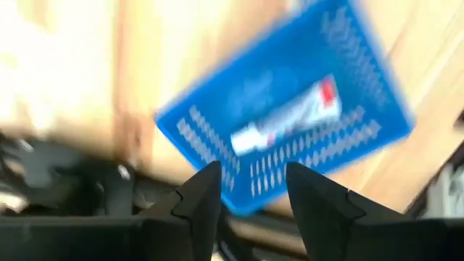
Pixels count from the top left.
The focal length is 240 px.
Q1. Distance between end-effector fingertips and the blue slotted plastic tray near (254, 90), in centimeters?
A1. My estimate: 12 centimeters.

